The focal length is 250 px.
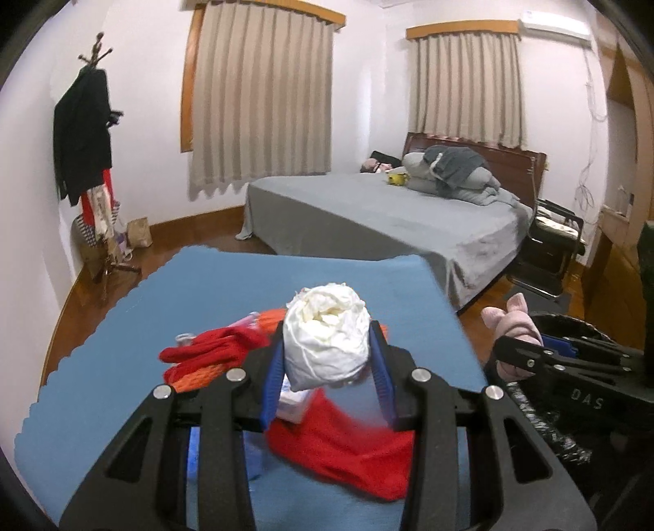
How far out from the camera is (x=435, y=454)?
0.148ft

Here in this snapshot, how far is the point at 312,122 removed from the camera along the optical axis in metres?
2.453

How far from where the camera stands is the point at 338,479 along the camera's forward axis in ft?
0.472

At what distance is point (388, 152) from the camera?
10.387ft

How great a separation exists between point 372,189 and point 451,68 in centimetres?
212.5

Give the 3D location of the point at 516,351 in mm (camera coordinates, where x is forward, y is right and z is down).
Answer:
(123, 122, 54)

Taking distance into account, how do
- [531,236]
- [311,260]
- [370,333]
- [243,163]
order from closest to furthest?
[370,333] → [311,260] → [531,236] → [243,163]

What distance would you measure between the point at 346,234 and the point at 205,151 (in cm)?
174.9

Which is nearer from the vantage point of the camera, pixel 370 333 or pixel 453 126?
pixel 370 333

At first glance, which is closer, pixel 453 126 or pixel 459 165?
pixel 459 165

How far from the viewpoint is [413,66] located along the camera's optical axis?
7.639 feet

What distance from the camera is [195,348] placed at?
0.210 metres

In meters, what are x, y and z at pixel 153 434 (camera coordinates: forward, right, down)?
(0.046, -0.050, 0.047)

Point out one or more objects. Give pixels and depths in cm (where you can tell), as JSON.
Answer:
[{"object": "blue table", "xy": [123, 327], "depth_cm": 30.0}, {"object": "grey bed", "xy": [388, 217], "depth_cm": 103.9}, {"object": "bin", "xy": [572, 327]}, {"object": "pink cloth", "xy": [515, 323], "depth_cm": 13.8}, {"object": "crumpled white paper ball", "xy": [327, 331], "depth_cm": 11.2}, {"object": "coat rack", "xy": [99, 48]}]

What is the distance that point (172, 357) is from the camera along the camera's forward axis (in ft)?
0.654

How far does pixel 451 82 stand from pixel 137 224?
359.7 cm

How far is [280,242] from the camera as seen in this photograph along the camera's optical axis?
5.474 feet

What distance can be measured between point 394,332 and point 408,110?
334.0 cm
